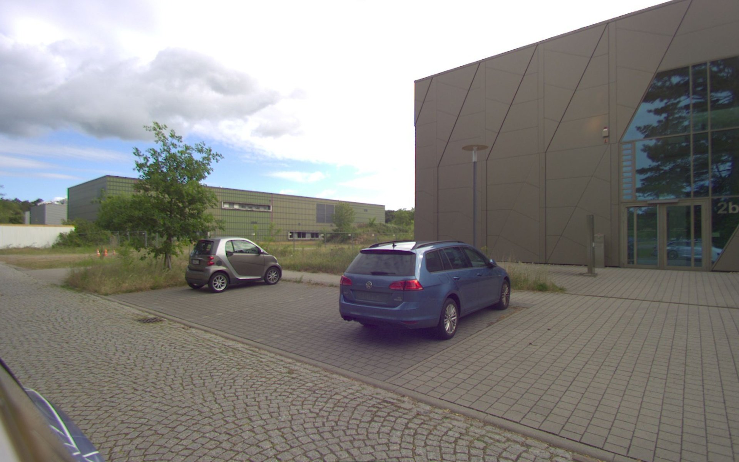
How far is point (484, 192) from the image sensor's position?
19009 millimetres

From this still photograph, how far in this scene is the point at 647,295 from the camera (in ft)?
30.4

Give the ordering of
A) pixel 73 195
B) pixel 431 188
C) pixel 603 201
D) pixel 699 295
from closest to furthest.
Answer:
pixel 699 295, pixel 603 201, pixel 431 188, pixel 73 195

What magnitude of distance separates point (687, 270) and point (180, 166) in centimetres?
1878

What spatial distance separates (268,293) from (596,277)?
10608 millimetres

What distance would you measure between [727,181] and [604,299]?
119 feet

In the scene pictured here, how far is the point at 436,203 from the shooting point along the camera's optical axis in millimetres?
20791

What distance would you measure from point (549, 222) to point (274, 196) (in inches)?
2673

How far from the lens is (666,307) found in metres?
7.90

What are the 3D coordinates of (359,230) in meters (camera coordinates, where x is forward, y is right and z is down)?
(75.83, -0.81, 0.13)

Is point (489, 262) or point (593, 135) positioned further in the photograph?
point (593, 135)

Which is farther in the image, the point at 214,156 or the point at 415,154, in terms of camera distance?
the point at 415,154

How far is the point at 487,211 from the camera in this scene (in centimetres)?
1904

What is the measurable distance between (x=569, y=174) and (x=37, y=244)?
48700mm

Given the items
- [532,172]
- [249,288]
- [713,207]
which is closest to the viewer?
[249,288]

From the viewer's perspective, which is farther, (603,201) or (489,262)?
(603,201)

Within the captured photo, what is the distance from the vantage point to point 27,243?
128ft

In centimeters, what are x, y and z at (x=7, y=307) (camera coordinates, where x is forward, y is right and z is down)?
(874, -811, 173)

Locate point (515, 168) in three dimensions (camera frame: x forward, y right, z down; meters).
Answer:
(18.06, 7.15, -2.82)

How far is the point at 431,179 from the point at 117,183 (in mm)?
55011

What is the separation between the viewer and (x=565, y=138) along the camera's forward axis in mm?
16599

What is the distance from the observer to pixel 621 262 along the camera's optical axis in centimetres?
1531

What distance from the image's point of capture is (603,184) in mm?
15710
